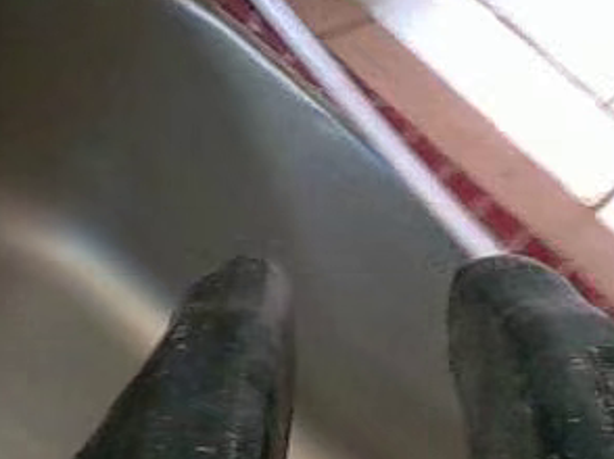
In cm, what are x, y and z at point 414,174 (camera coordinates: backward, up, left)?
(-30.7, 2.0, -3.9)

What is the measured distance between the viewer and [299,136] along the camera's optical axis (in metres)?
0.317

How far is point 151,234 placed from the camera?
0.358 m

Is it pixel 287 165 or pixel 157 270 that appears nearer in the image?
pixel 287 165

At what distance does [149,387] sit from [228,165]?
0.874ft

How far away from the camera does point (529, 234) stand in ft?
1.059

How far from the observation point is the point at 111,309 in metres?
0.369

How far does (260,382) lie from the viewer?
0.232 ft

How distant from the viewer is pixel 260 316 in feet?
0.268

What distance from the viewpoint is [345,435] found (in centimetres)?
35.7

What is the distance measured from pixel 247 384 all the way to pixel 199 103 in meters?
0.267

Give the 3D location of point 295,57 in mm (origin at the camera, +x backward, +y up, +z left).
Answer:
(-315, 65, 5)

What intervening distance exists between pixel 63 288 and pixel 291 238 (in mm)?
107

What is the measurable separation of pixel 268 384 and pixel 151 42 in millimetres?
267

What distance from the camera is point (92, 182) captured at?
0.352 m

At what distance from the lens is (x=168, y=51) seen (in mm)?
320

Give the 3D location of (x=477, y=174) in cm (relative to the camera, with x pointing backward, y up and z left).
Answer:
(-33.4, 2.2, -6.7)

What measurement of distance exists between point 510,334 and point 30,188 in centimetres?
30.8

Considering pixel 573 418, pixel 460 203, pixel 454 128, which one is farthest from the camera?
pixel 454 128

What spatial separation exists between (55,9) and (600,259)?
0.234m

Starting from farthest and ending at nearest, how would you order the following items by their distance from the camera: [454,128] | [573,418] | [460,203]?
1. [454,128]
2. [460,203]
3. [573,418]

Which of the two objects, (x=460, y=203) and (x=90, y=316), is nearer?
(x=460, y=203)
